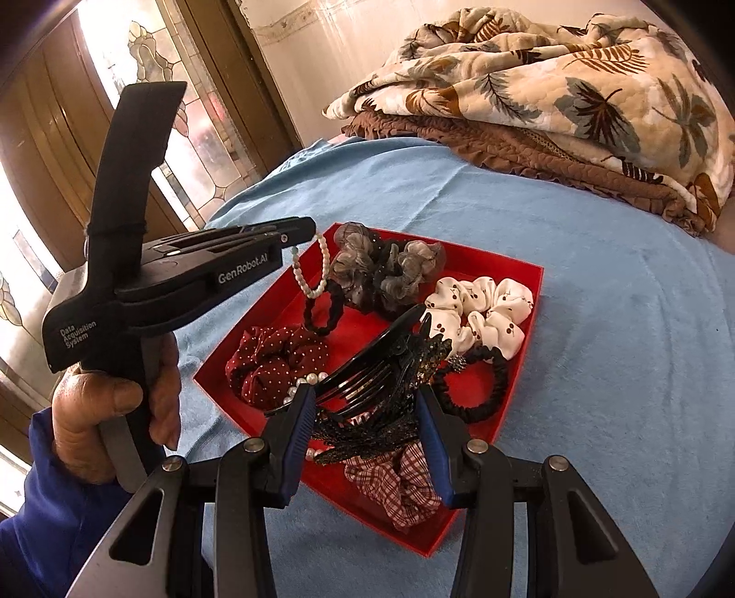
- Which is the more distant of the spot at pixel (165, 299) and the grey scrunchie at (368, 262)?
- That's the grey scrunchie at (368, 262).
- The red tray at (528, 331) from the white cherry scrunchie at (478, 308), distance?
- Estimated: 49 mm.
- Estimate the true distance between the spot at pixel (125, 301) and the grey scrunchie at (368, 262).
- approx 195 mm
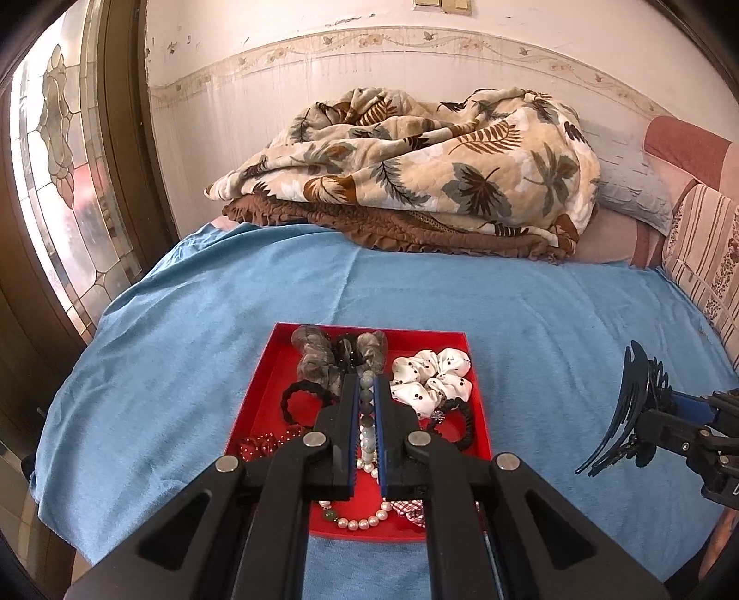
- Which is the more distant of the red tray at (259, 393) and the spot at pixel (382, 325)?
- That's the spot at pixel (382, 325).
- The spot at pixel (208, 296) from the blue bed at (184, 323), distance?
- Estimated: 75 mm.
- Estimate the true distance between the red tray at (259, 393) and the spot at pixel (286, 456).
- approx 239 mm
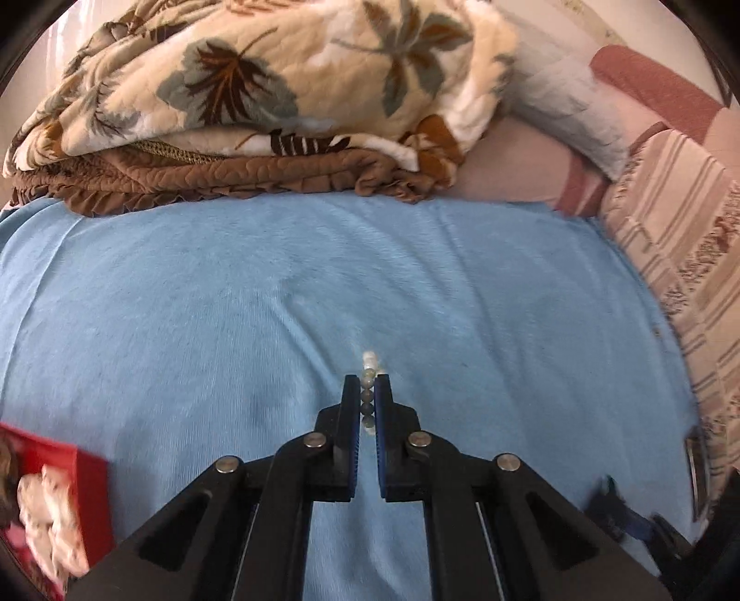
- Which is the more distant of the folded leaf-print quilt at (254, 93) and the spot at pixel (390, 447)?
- That's the folded leaf-print quilt at (254, 93).
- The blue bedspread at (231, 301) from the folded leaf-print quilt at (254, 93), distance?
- Estimated: 191 mm.
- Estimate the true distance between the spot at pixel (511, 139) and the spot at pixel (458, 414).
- approx 391 mm
